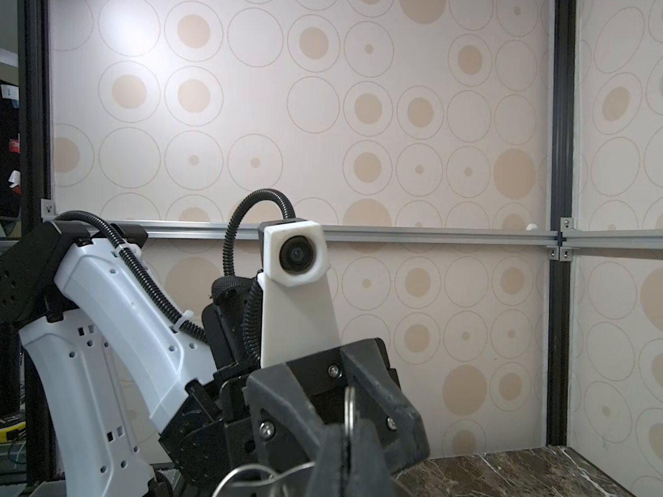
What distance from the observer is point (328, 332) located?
21.1 centimetres

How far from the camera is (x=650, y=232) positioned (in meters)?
0.547

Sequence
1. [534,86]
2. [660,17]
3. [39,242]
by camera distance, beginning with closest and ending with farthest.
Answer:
[39,242] → [660,17] → [534,86]

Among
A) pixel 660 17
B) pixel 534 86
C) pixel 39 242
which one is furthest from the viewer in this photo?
pixel 534 86

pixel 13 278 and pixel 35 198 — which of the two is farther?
pixel 35 198

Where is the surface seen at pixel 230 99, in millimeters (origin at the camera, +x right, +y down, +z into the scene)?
(-194, -269, 682)

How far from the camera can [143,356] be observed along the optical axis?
0.304 m

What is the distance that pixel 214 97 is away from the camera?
67.8 cm

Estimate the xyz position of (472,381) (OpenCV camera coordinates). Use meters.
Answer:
(0.312, 0.276, 0.758)

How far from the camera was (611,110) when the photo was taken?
0.651 meters

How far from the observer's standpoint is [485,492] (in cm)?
58.7

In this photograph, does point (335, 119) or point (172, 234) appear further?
point (335, 119)

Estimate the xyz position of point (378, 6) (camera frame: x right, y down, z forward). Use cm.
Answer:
(9.8, -46.9, 71.1)

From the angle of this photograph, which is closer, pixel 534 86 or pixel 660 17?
pixel 660 17

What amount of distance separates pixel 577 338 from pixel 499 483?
1.110ft

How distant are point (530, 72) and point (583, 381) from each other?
644 mm

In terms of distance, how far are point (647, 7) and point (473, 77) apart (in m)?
0.299

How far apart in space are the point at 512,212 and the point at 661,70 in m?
0.328

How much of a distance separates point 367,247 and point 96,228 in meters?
0.475

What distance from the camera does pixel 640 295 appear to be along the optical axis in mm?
595

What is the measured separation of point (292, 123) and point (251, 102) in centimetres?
8.6

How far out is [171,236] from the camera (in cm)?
65.2

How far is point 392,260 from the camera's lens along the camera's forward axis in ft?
2.388
